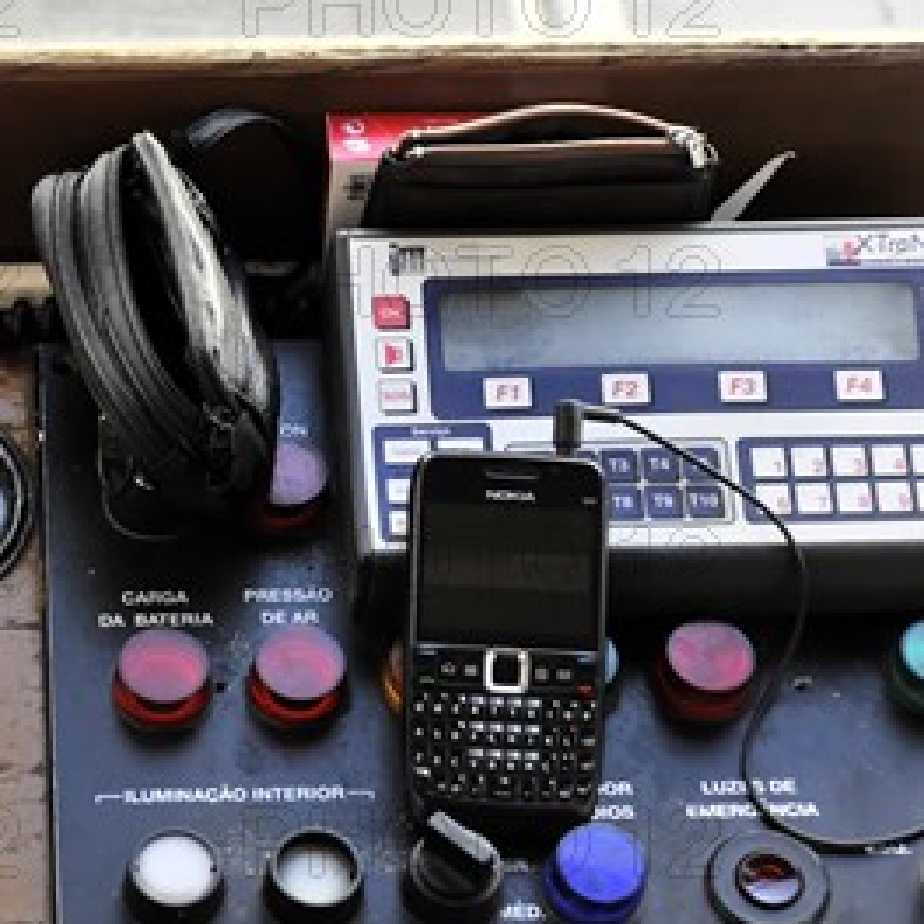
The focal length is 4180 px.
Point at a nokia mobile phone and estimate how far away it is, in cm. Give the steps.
Position in the image: (505, 642)
Edges: (505, 456), (505, 838)
Apparent size = 838 - 456 = 382 px
Actual size ≈ 11.8 cm
Depth = focal length * actual size / apparent size = 4180 * 11.8 / 382 = 129.1 cm
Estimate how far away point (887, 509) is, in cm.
131.6
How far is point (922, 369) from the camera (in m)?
1.339
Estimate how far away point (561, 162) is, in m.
1.342
